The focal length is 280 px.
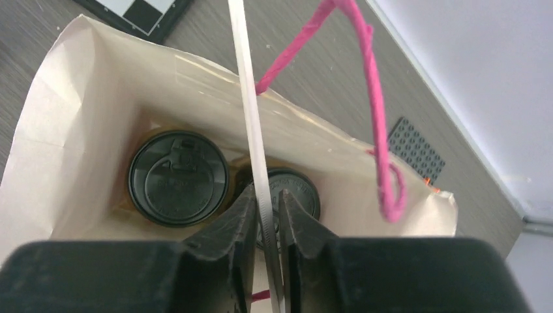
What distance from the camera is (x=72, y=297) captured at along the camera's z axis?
0.030 meters

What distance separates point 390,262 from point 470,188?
25.78 inches

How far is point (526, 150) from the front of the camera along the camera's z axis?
52.4 cm

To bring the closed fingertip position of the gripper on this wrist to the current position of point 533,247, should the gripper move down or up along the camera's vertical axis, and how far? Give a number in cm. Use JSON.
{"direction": "down", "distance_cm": 16.9}

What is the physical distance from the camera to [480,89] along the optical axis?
0.501 m

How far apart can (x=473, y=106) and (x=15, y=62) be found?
71.1 cm

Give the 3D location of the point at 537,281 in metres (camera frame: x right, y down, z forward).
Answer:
(0.517, 0.238, 0.548)

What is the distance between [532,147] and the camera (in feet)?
1.679

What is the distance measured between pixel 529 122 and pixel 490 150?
0.332 ft

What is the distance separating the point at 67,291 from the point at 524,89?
2.018ft

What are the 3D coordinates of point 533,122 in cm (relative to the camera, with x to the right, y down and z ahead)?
(44.7, -6.5, 47.9)

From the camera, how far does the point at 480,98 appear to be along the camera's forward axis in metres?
0.514

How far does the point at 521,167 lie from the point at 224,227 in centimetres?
69.2

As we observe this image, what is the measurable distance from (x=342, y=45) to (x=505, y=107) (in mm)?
311

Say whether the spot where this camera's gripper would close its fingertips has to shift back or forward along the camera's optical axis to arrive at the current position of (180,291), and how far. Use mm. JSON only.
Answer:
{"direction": "back", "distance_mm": 111}

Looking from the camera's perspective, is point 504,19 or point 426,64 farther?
point 426,64

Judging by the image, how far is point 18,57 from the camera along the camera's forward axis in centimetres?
32.3

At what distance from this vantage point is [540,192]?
569 millimetres

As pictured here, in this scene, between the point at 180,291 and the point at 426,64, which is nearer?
the point at 180,291

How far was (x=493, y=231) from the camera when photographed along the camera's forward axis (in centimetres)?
58.0

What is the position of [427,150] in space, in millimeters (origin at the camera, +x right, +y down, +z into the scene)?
(285, -18, 518)

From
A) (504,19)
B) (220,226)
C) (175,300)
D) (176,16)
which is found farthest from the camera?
(504,19)

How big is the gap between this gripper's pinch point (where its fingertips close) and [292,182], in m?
0.136

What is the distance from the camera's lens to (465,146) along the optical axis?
0.563m

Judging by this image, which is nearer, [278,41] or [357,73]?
[278,41]

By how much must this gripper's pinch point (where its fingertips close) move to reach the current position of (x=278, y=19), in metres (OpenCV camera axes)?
(0.011, -0.235, 0.286)

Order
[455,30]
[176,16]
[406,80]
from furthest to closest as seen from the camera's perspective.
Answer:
1. [406,80]
2. [455,30]
3. [176,16]
